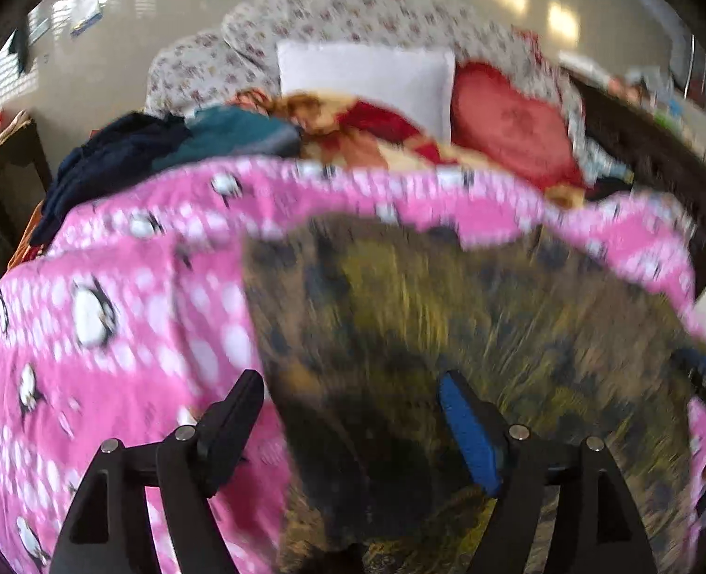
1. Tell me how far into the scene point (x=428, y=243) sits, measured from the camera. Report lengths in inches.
~7.3in
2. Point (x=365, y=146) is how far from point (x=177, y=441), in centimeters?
~47.8cm
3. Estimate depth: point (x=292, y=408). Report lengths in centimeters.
~10.7cm
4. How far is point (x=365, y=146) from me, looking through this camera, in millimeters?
~443mm
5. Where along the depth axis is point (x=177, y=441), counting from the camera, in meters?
~0.061m
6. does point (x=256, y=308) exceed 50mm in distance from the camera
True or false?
true
